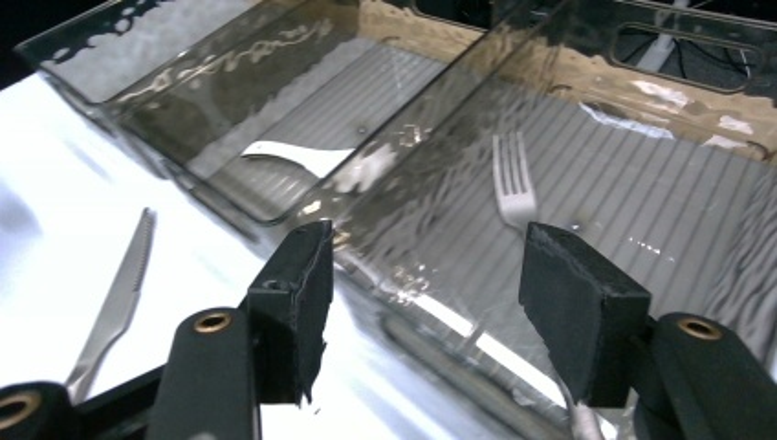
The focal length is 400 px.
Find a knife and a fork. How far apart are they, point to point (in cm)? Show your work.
Knife: pixel (114, 316), depth ≈ 24.9 cm
Fork: pixel (515, 202), depth ≈ 25.7 cm
Offset in the image plane ≈ 26.4 cm
Depth offset = 25.7 - 24.9 = 0.8 cm
Total distance = √(offset in the image plane² + depth offset²) = √(26.4² + 0.8²) = 26.4 cm
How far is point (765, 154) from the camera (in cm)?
25.3
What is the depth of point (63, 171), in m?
0.346
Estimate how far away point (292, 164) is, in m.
0.308
